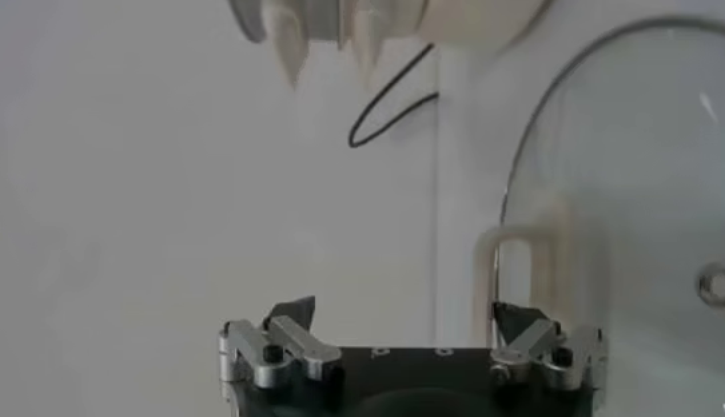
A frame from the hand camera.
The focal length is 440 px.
measured depth of the point at [126, 116]: 0.605m.
measured depth of the point at [210, 405]: 0.573m.
far object the point at [63, 50] vs the point at [601, 51]: The point at [63, 50].
